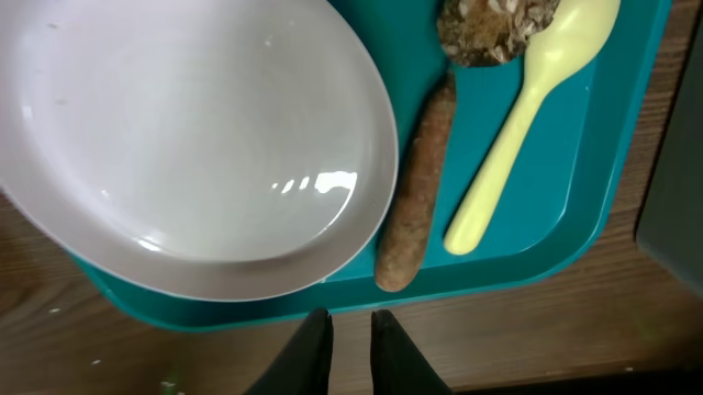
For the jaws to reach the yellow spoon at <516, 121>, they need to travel 81 mm right, 29 mm up and 103 mm forward.
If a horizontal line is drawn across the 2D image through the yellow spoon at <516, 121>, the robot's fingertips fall below it.
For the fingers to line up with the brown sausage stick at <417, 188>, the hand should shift 33 mm right.
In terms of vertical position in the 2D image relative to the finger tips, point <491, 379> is further down.
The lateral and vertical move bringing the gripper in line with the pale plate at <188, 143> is 81 mm left and 19 mm up.
